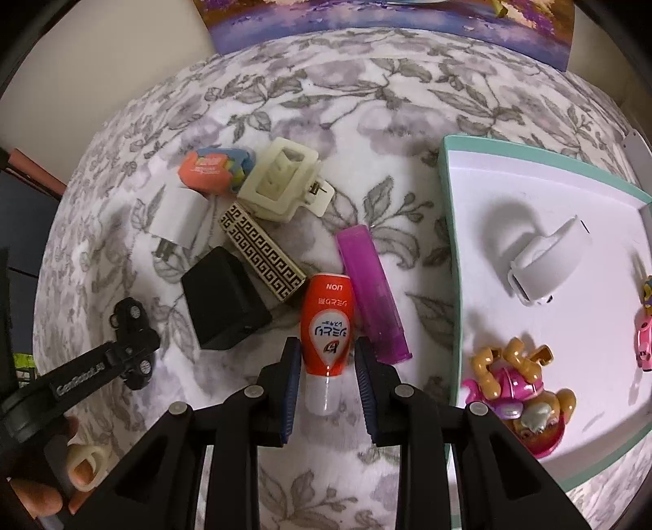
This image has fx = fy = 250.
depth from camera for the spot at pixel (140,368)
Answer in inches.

Close to 5.4in.

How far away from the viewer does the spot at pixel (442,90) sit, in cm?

16.1cm or so.

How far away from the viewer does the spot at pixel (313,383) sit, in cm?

Approximately 11.9cm.

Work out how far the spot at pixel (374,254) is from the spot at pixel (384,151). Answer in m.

Roughly 0.082m.

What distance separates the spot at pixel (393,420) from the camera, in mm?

69mm, roughly.

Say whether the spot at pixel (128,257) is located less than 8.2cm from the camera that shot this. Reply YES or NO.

NO

